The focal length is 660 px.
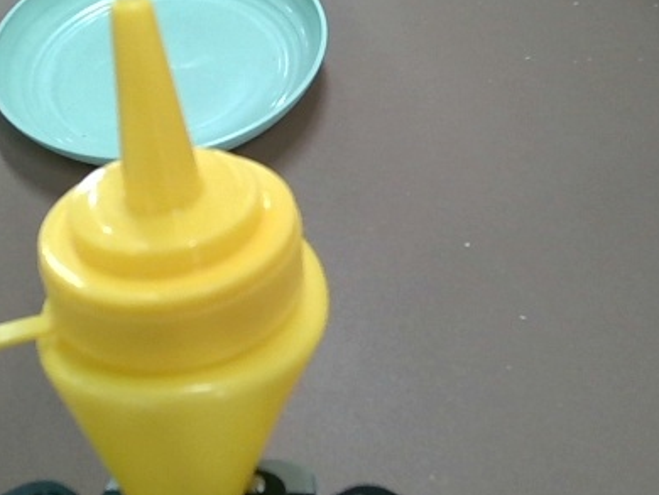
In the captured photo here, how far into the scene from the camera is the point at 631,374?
0.287m

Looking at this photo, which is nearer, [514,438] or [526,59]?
[514,438]

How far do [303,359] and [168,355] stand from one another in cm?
2.2

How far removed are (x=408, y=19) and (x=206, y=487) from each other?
0.375 meters

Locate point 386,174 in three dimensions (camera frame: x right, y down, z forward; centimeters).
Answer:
(2.9, -3.8, 34.5)

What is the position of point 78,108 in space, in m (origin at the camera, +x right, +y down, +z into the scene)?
(-0.143, -0.079, 0.357)

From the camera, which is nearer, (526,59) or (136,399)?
(136,399)

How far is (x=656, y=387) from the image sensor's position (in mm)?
284

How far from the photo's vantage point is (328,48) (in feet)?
1.323

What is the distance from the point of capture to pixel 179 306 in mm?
89

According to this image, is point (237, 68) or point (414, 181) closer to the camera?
point (414, 181)

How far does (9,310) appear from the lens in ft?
0.953

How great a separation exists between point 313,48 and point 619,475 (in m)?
0.257

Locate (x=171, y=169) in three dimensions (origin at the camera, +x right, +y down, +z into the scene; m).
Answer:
(-0.022, -0.011, 0.091)

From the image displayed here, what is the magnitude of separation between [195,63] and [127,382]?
32.2 centimetres

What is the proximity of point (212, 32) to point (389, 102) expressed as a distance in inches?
4.77

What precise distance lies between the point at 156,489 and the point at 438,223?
0.244 m

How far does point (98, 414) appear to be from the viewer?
95 mm

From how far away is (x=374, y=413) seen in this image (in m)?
0.272

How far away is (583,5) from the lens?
0.436m

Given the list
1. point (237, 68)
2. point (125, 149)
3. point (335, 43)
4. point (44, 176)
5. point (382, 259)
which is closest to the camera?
point (125, 149)

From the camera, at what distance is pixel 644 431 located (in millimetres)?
273

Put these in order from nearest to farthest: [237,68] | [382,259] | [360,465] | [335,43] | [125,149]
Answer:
[125,149]
[360,465]
[382,259]
[237,68]
[335,43]
